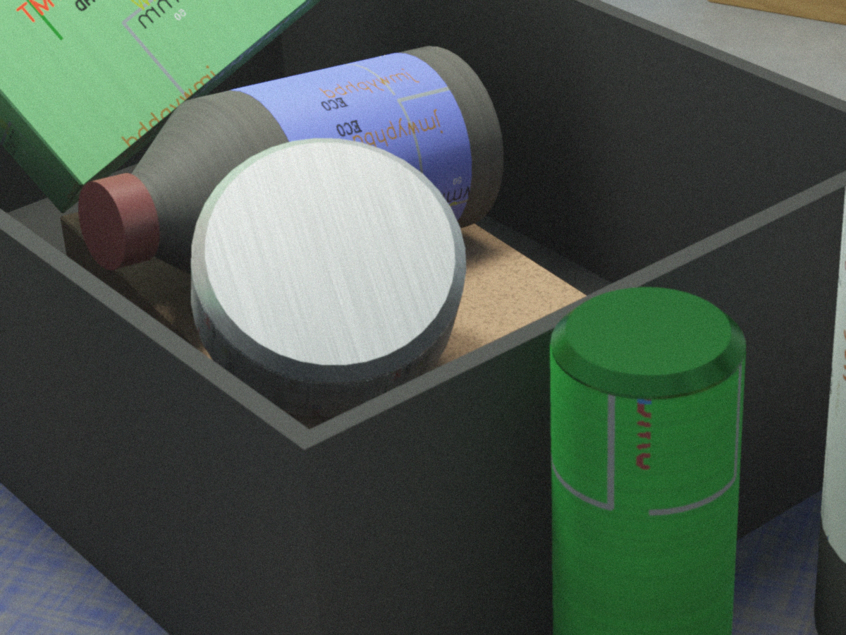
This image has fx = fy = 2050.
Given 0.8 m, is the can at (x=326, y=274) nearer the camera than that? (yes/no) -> Yes
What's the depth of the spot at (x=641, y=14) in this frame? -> The camera's distance to the spot at (x=641, y=14) comes out to 3.246 m.
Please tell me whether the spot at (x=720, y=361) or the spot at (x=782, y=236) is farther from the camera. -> Of the two, the spot at (x=720, y=361) and the spot at (x=782, y=236), the farther is the spot at (x=782, y=236).
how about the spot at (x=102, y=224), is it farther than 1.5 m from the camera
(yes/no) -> No
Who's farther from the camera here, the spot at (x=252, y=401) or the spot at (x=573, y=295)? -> In this photo, of the spot at (x=252, y=401) and the spot at (x=573, y=295), the more distant one is the spot at (x=573, y=295).
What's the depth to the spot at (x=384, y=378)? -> The camera sees the spot at (x=384, y=378) at a depth of 0.621 m.
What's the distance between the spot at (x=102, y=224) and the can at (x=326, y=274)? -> The vector from the spot at (x=102, y=224) to the can at (x=326, y=274) has a length of 0.091 m.
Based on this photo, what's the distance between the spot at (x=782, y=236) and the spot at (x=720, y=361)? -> Going straight from the spot at (x=782, y=236) to the spot at (x=720, y=361) covers 0.108 m.
